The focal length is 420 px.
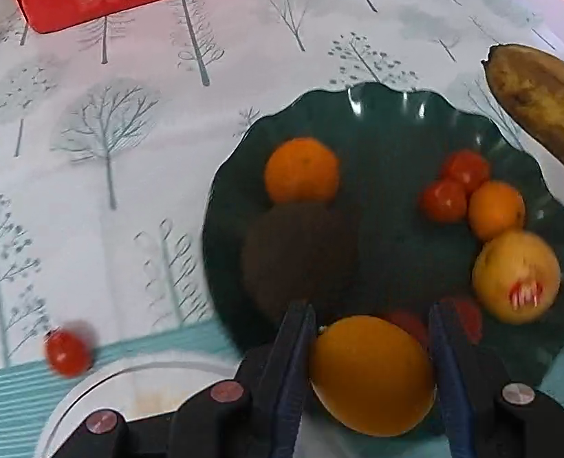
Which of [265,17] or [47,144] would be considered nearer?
[47,144]

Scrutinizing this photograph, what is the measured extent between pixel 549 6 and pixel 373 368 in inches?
22.45

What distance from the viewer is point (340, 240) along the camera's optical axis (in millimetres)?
209

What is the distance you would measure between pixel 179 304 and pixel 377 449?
0.141 meters

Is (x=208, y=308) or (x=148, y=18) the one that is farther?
(x=148, y=18)

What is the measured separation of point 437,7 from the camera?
0.393m

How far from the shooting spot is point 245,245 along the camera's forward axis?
0.699 feet

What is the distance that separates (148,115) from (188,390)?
203 millimetres

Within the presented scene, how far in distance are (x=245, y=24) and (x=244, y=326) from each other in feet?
0.921

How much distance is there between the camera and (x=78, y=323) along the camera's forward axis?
23.8 cm

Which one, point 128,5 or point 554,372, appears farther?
point 128,5

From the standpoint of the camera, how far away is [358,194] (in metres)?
0.272

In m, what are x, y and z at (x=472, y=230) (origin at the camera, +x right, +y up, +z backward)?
(0.122, -0.001, -0.253)

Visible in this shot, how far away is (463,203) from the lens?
0.250 meters

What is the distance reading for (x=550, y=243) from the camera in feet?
0.794

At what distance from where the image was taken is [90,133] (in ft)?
0.990

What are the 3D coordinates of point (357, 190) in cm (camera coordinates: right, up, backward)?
(4.9, 2.5, -27.3)

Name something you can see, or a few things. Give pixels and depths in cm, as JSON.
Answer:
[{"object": "orange fruit", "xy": [372, 375], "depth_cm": 9.8}, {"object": "tangerine", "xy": [301, 171], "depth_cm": 24.3}, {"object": "dark green leaf-shaped plate", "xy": [393, 126], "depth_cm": 29.0}, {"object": "avocado", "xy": [300, 257], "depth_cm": 20.1}, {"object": "yellow fruit", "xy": [516, 276], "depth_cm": 20.1}, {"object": "red tomato", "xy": [67, 351], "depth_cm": 21.0}]
